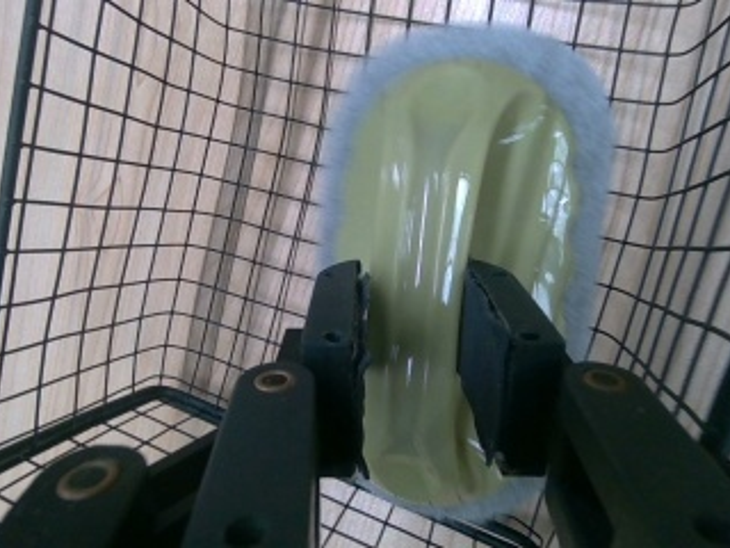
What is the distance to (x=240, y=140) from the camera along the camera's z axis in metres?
0.180

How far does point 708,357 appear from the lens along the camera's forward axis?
5.58 inches

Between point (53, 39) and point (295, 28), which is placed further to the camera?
point (53, 39)

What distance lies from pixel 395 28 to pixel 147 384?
0.535ft

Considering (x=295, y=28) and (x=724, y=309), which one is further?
(x=295, y=28)

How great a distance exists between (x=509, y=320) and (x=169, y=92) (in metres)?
0.162

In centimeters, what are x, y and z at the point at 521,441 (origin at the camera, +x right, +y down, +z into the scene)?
(2.5, 2.7, 7.9)

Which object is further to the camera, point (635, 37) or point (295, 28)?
point (295, 28)

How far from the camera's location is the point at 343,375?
75 mm

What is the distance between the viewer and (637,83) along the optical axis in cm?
14.1

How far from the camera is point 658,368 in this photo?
146mm

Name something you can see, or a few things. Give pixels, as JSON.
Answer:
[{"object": "scrubbing brush", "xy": [464, 195]}, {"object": "basket", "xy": [106, 229]}]

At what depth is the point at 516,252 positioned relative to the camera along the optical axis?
10.6 cm

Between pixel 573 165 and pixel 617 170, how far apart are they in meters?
0.047

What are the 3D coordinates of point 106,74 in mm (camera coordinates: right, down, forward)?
(-104, -80, 196)

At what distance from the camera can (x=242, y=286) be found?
0.182 metres

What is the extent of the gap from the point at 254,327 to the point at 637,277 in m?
0.128

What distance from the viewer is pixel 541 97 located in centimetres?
10.1
